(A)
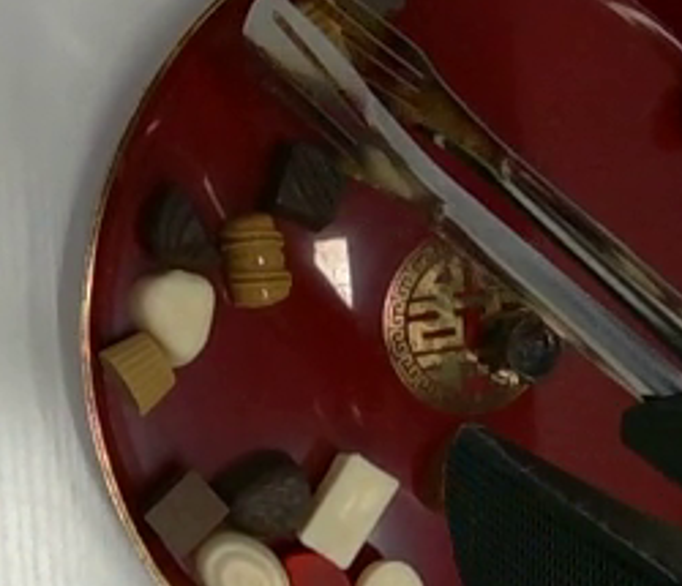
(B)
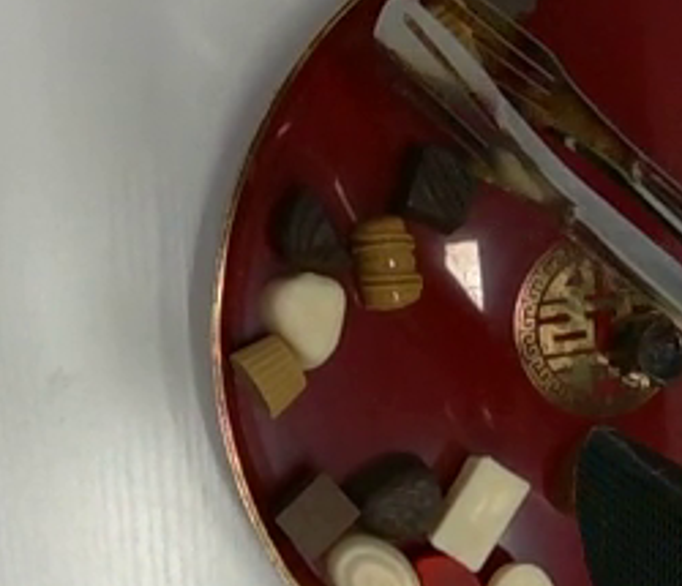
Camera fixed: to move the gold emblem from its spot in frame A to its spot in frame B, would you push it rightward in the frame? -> yes
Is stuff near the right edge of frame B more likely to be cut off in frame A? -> no
